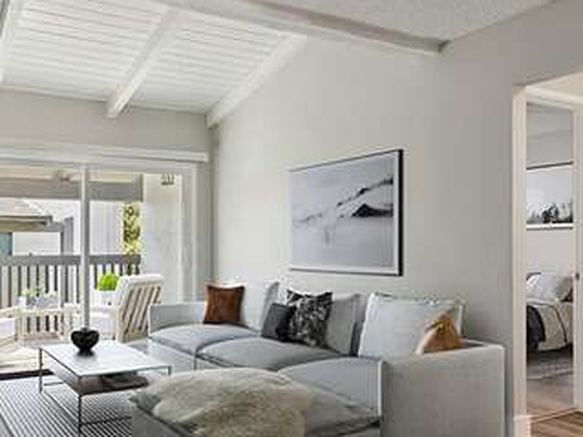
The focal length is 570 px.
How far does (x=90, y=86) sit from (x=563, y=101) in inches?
158

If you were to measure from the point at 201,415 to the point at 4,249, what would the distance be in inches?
148

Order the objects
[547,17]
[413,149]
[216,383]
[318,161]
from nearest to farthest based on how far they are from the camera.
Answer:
[216,383] → [547,17] → [413,149] → [318,161]

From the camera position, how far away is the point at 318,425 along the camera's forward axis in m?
2.58

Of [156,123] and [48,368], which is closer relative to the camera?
[48,368]

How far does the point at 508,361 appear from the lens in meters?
3.60

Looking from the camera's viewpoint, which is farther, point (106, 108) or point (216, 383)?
point (106, 108)

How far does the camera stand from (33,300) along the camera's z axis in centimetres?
545

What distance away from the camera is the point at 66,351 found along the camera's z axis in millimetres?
3908

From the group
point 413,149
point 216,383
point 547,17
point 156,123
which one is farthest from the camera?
point 156,123

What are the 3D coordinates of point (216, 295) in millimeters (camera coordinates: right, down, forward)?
(-701, 708, 5186)

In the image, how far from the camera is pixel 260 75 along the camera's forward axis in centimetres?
579

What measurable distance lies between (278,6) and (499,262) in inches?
80.0

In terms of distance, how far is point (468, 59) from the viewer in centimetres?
398

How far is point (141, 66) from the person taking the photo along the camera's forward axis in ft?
16.6

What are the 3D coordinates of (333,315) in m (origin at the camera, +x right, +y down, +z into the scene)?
(0.28, 0.70, 4.19)

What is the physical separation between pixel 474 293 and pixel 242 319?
2.08 meters

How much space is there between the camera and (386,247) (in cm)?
442

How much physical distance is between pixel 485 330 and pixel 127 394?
2541 millimetres

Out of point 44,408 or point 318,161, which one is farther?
point 318,161

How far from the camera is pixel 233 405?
2.51m

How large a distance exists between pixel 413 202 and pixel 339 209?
736 millimetres

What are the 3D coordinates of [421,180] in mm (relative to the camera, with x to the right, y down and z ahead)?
(865, -252, 4200)
